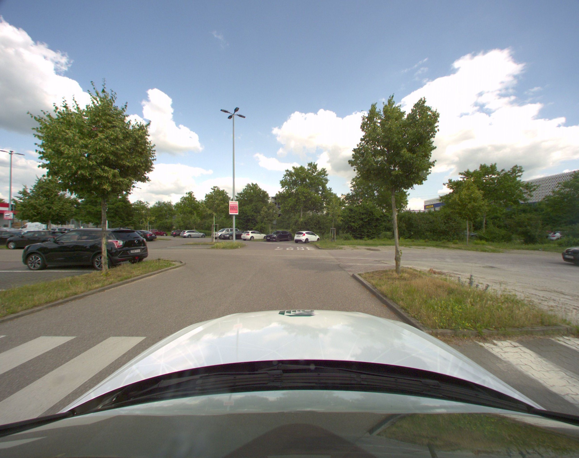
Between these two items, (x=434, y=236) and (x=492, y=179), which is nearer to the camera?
(x=434, y=236)

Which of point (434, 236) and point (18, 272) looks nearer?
point (18, 272)

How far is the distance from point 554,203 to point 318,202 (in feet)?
132

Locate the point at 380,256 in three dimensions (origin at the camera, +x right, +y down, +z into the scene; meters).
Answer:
(4.72, 1.53, 11.79)

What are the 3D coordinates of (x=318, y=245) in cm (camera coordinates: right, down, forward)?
(222, 154, 1896)

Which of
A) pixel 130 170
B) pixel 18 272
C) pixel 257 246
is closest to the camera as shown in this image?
pixel 130 170

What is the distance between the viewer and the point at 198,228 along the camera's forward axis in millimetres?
54740

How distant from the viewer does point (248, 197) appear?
52.3 meters

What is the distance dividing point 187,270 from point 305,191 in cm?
3546

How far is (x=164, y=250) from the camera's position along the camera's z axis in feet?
50.5

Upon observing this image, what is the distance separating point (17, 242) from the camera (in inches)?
664

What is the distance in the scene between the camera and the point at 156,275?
7.12 m

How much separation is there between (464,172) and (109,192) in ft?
126

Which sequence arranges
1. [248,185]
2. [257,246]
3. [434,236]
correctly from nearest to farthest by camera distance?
[257,246], [434,236], [248,185]

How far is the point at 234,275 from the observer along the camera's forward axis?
23.5 ft

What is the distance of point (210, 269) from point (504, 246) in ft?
77.5

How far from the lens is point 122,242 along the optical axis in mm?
8489

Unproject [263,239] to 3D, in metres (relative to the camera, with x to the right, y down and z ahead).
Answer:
(-4.30, 1.58, 30.49)

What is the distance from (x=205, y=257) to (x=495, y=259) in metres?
15.6

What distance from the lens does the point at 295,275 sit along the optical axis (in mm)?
7018

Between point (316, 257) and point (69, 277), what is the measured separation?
9418 millimetres

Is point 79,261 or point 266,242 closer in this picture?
point 79,261

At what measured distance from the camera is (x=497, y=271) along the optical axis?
7.82 metres
